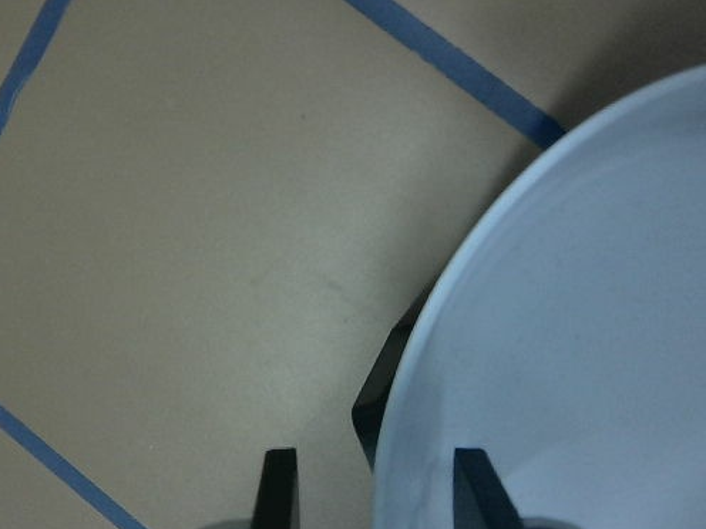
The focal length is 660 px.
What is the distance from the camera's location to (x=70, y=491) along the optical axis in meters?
0.292

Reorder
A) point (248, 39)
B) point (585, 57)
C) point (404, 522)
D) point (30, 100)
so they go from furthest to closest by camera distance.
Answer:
1. point (30, 100)
2. point (248, 39)
3. point (585, 57)
4. point (404, 522)

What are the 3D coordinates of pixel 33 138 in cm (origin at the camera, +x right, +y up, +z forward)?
(-13.0, 5.1, 26.2)

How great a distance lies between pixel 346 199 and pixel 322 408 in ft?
0.273

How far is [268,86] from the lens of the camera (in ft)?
0.786

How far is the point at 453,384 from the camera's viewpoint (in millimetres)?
215

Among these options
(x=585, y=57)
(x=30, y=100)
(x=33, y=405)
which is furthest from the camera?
(x=33, y=405)

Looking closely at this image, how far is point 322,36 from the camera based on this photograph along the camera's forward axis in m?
0.233

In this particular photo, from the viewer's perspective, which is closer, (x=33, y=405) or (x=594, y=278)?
(x=594, y=278)

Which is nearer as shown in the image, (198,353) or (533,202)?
(533,202)

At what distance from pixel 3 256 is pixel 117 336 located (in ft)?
0.200

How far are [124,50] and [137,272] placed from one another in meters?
0.087

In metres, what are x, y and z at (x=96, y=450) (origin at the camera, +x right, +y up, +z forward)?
(-0.112, -0.081, 0.285)

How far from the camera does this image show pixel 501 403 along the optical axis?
0.226 meters

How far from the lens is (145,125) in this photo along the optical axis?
252 millimetres

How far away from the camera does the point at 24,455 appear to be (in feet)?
0.964

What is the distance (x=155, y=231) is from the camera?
10.21 inches

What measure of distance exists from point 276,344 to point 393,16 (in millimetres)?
129

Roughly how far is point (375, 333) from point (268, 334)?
0.139 ft

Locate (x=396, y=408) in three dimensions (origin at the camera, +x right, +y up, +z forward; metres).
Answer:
(0.012, -0.040, 0.184)

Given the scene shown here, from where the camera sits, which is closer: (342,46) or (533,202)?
(533,202)

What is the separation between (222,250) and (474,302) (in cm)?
10.0

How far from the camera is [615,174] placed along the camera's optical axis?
214mm
